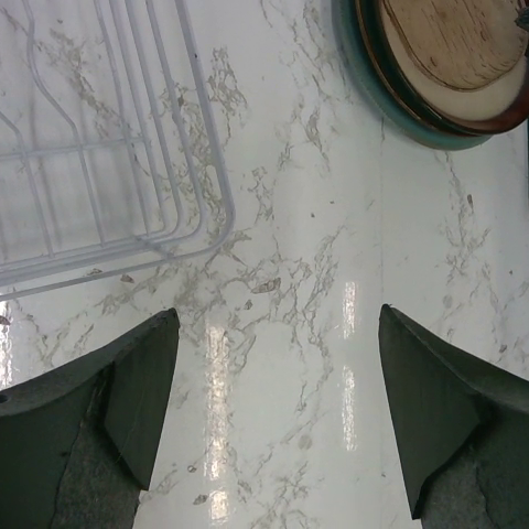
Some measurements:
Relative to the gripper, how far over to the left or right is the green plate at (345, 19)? right 54 mm
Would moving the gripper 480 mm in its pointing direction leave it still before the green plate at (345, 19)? no
